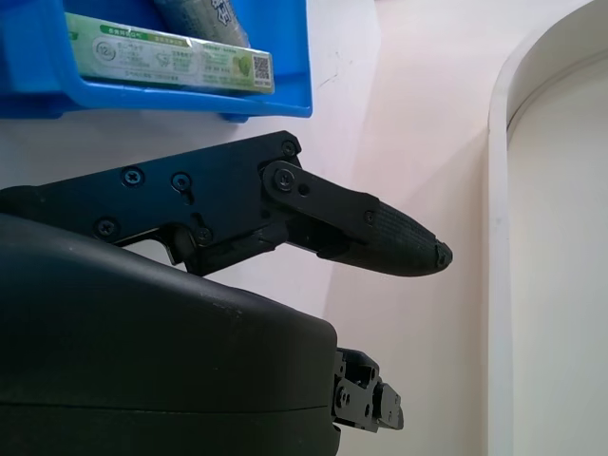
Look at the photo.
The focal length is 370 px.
further back: point (79, 84) or point (46, 156) = point (46, 156)
point (400, 127) depth from viewpoint = 104.3cm
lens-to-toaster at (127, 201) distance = can't see any toaster
tray wall pixel = (285, 57)
